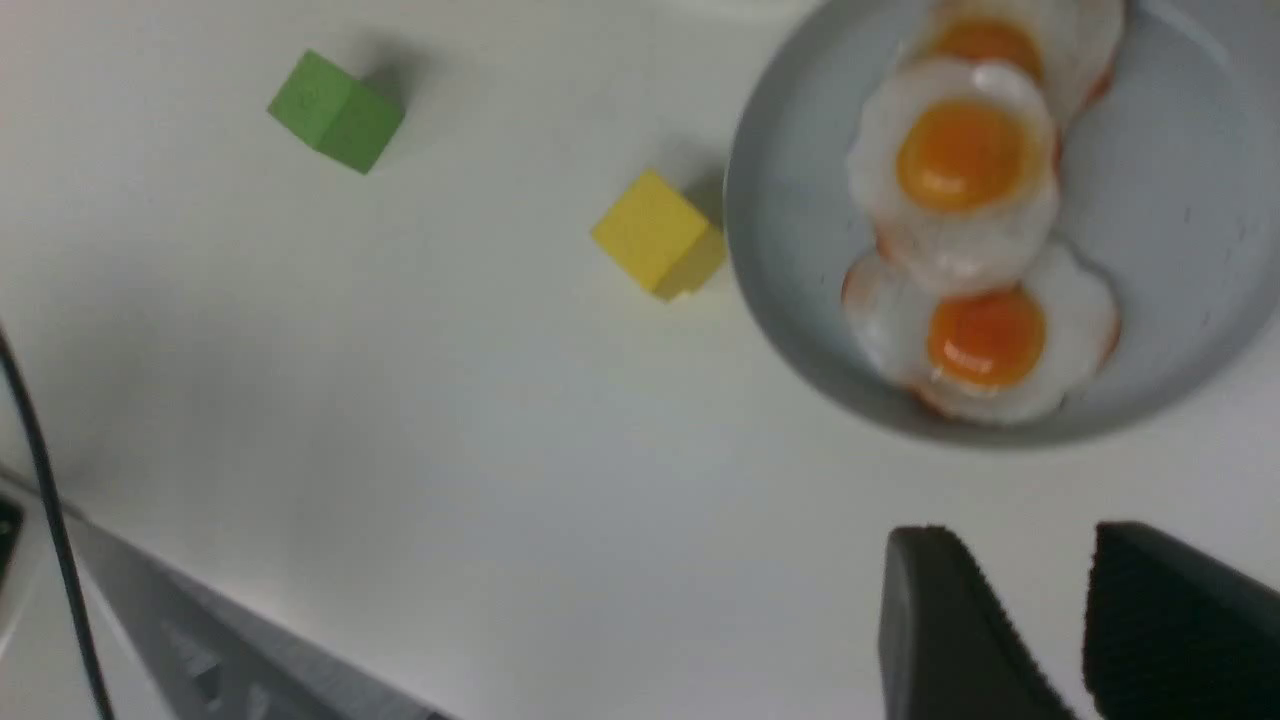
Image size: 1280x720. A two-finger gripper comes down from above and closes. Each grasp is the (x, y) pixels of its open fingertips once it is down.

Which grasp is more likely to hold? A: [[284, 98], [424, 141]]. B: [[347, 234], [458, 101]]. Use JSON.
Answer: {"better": "A", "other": "misses"}

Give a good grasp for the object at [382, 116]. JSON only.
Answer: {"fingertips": [[303, 187], [406, 52]]}

